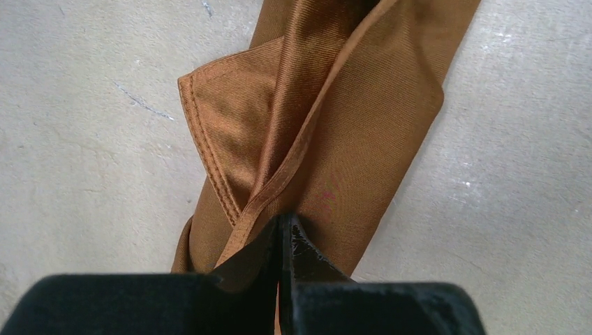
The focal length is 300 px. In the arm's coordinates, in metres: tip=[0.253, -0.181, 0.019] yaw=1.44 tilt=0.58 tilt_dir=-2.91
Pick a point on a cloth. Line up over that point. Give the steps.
Cloth: pixel (311, 108)
Where the gripper would land: (289, 213)
Offset right in the image ≈ 0.013 m
Offset up in the image ≈ 0.055 m
Image right, in the arm's axes = (cos(yaw), sin(yaw)) = (cos(1.44), sin(1.44)) = (0.130, 0.991)
Image up, in the arm's axes = (-sin(yaw), cos(yaw)) = (-0.991, 0.130)
Move = offset right × image right + offset up × image up = 0.013 × (0.130, 0.991) + 0.055 × (-0.991, 0.130) = (-0.053, 0.020) m
Goal = tip + move = (0.253, -0.181) + (-0.053, 0.020) = (0.200, -0.161) m
Distance to move = √((-0.053)² + 0.020²) = 0.057 m
Lined up to begin with (within 0.02 m)? 0.057 ≥ 0.02, so no
